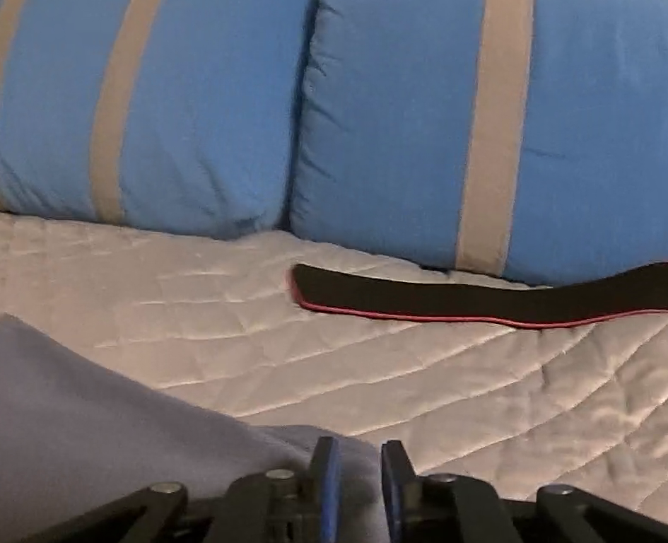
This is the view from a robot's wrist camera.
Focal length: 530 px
closer one? the spot at pixel (248, 534) / the spot at pixel (483, 468)
That's the spot at pixel (248, 534).
distance from camera to the spot at pixel (116, 239)? (Unit: cm) Roughly is fine.
About 53 cm.
camera to the spot at pixel (370, 206) distance pls
(Unit: cm) Roughly is fine.
Estimated at 48 cm.
How far do you reckon the spot at pixel (468, 39) is from the spot at pixel (116, 239)? (Unit: cm) Roughly is fine.
approx 41 cm
How far are the spot at pixel (456, 189) and the spot at pixel (92, 206) from each other? (Unit: cm) Roughly is fine.
Roughly 40 cm in a straight line.
hey which is further back, the spot at pixel (468, 39) or the spot at pixel (92, 206)
The more distant is the spot at pixel (92, 206).
